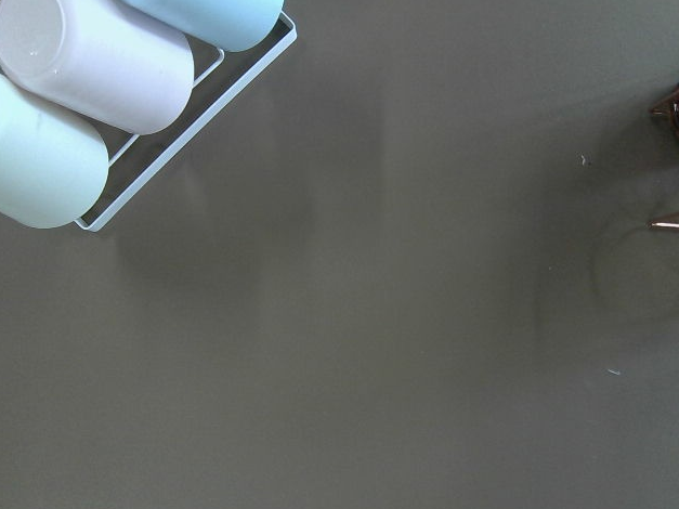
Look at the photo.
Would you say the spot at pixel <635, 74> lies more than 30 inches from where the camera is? No.
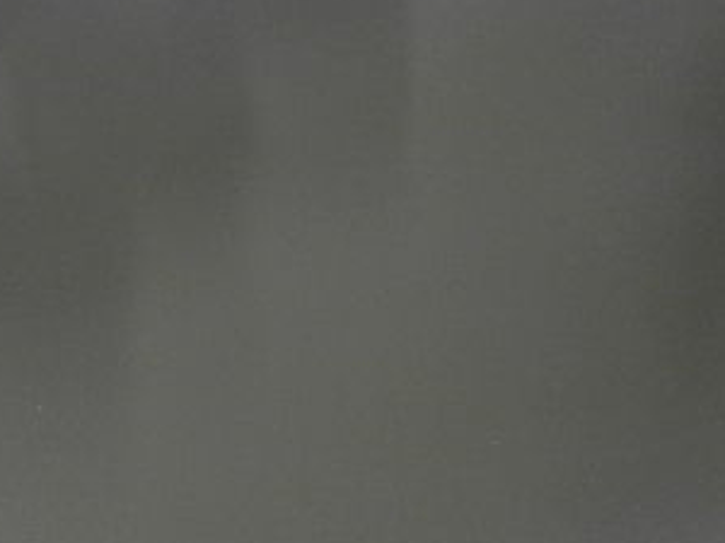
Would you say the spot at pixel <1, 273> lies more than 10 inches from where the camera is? Yes.
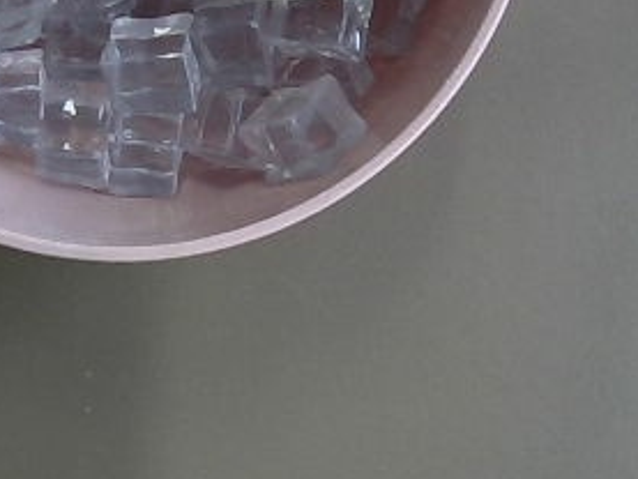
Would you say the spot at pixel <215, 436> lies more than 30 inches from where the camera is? No.
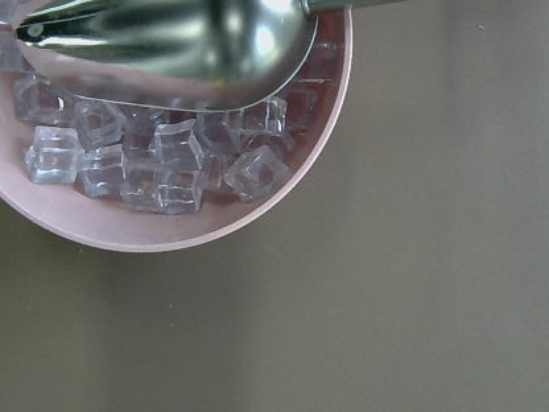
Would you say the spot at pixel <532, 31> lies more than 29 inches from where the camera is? No.
